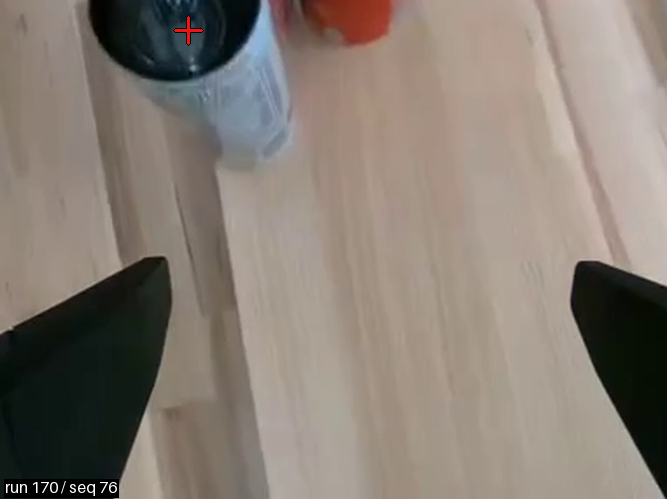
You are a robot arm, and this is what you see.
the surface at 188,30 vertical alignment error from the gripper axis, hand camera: 3.8cm up
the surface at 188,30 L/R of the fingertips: left
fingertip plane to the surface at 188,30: 9.0cm
